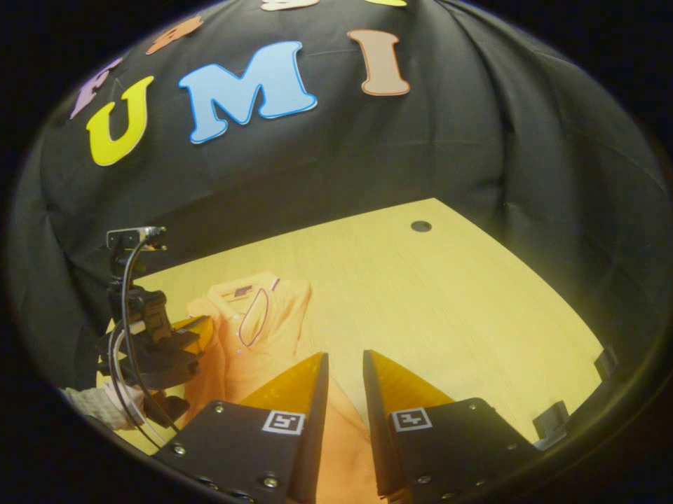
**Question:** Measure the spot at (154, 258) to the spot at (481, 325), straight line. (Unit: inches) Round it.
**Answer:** 36 in

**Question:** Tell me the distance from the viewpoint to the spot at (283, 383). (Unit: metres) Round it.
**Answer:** 0.10 m

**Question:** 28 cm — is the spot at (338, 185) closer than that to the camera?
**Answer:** No

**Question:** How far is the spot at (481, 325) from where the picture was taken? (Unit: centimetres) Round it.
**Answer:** 28 cm

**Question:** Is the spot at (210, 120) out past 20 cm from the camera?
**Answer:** Yes

